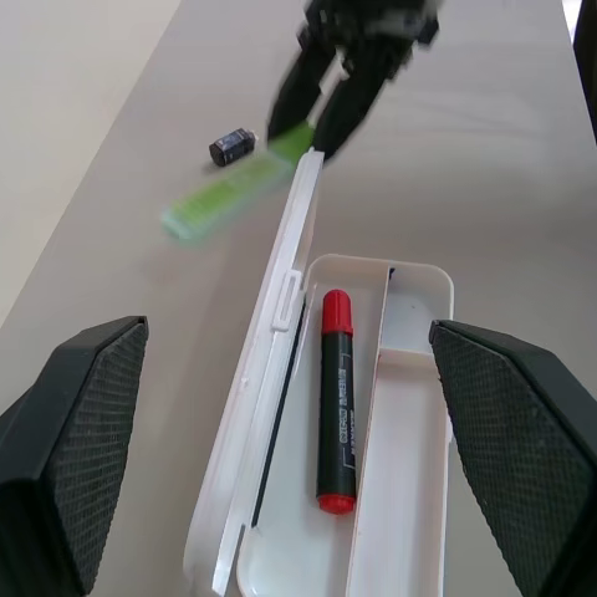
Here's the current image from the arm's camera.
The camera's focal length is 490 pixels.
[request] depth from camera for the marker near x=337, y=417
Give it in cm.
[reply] 24.8cm
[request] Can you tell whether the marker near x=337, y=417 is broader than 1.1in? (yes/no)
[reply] no
